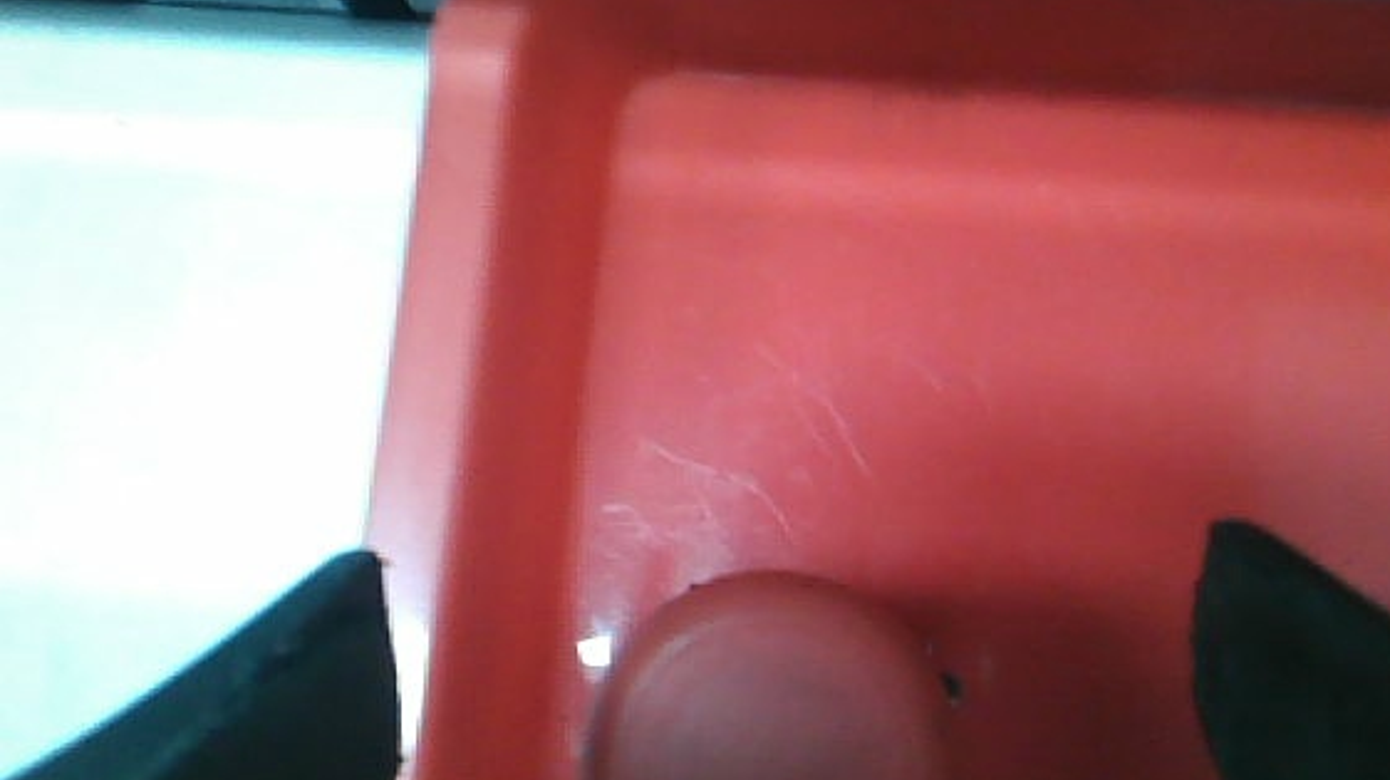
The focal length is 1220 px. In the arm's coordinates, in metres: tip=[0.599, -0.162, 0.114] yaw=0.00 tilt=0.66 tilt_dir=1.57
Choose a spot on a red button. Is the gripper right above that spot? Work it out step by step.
Red button: pixel (776, 749)
Spot straight below the gripper: (816, 635)
Offset right in the picture ≈ -0.004 m
Offset up in the picture ≈ -0.011 m
Picture right, in the arm's axes = (cos(yaw), sin(yaw)) = (cos(0.00), sin(0.00)) = (1.000, 0.000)
Picture up, in the arm's axes = (-sin(yaw), cos(yaw)) = (0.000, 1.000)
Move = offset right · picture right + offset up · picture up = -0.004 · (1.000, 0.000) + (-0.011) · (0.000, 1.000) = (-0.004, -0.011) m
New position = tip + move = (0.599, -0.162) + (-0.004, -0.011) = (0.595, -0.173) m
Distance to move = √((-0.004)² + (-0.011)²) = 0.012 m
Lined up (within 0.02 m)? 0.012 < 0.02, so yes
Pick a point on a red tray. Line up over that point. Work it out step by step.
Red tray: pixel (1041, 352)
Spot straight below the gripper: (816, 635)
Offset right in the picture ≈ 0.040 m
Offset up in the picture ≈ 0.047 m
Picture right, in the arm's axes = (cos(yaw), sin(yaw)) = (cos(0.00), sin(0.00)) = (1.000, 0.000)
Picture up, in the arm's axes = (-sin(yaw), cos(yaw)) = (0.000, 1.000)
Move = offset right · picture right + offset up · picture up = 0.040 · (1.000, 0.000) + 0.047 · (0.000, 1.000) = (0.040, 0.047) m
New position = tip + move = (0.599, -0.162) + (0.040, 0.047) = (0.639, -0.115) m
Distance to move = √(0.040² + 0.047²) = 0.062 m
Already lined up (within 0.02 m)? 0.062 ≥ 0.02, so no
